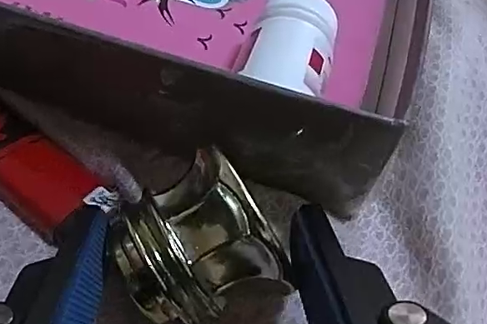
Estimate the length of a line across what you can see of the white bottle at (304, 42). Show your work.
Physical span: about 2.3 cm
Edge pixels: (256, 26), (333, 52)
Apparent span = sqrt((333 - 256)^2 + (52 - 26)^2) = 81 px
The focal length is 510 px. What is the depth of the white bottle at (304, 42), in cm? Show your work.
Depth = focal length * physical span / apparent span = 510 * 2.3 / 81 = 14.5 cm
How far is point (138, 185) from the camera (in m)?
0.148
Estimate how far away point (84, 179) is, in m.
0.146
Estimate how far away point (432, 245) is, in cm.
12.5
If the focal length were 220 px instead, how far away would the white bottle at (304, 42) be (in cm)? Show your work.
Depth = focal length * physical span / apparent span = 220 * 2.3 / 81 = 6.2 cm
